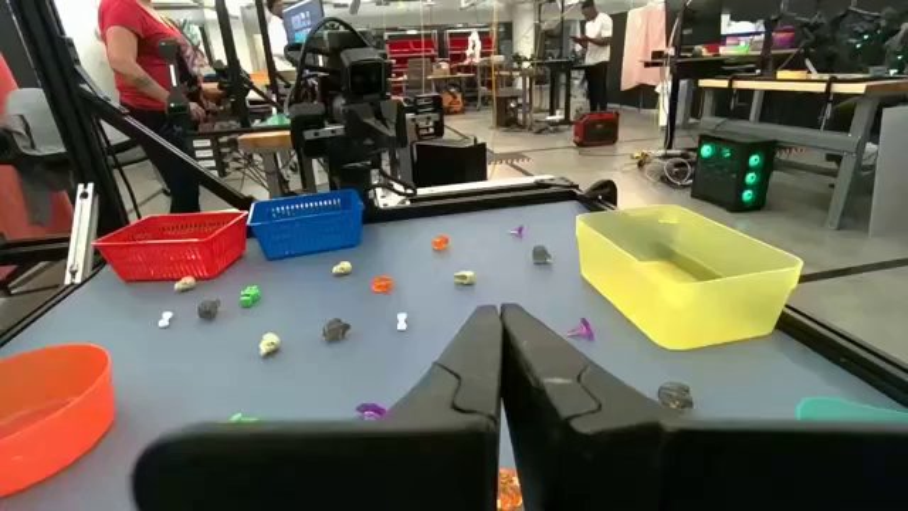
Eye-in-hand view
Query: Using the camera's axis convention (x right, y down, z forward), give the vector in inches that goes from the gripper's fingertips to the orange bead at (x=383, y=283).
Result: [-3.3, 0.5, 15.8]
